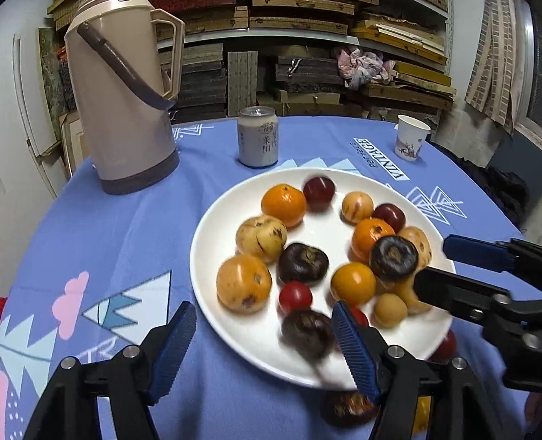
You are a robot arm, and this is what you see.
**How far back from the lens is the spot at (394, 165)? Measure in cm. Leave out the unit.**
40.9

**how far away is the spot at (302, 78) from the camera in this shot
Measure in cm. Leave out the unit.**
114.4

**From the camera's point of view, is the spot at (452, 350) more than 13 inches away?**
No

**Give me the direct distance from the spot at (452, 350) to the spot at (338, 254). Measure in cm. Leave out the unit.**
14.9

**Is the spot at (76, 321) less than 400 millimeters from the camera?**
Yes

